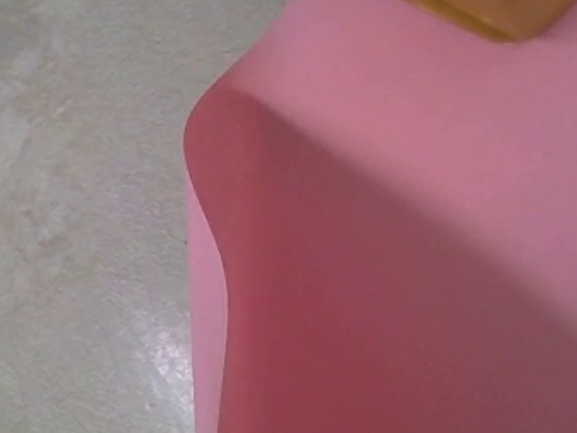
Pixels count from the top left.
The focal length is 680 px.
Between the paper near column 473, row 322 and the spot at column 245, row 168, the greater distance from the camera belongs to the spot at column 245, row 168.
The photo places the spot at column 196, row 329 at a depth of 12.7 cm.
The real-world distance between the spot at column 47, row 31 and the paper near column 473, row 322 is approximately 12.0 cm.
